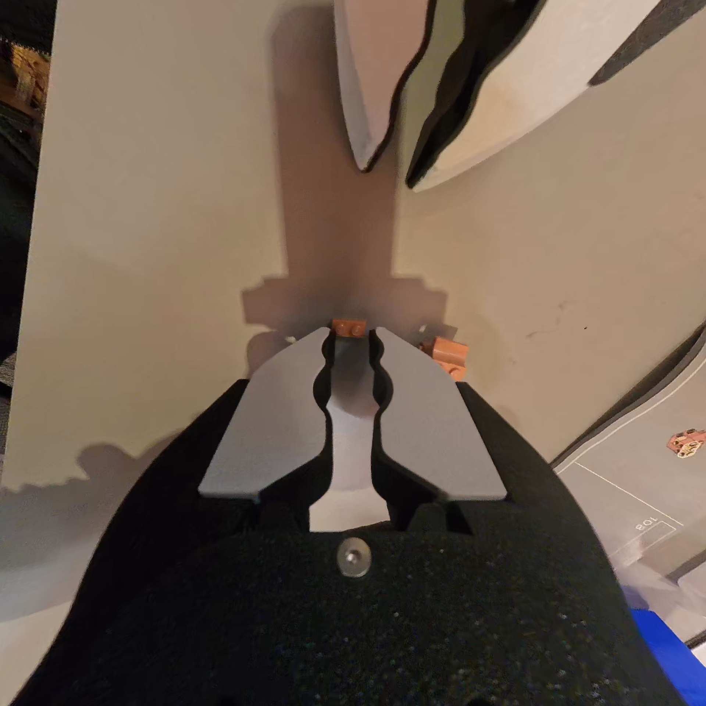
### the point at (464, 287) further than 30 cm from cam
No

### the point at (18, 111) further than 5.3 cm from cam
Yes

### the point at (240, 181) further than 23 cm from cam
No

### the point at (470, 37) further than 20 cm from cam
No

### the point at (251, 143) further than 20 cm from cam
No

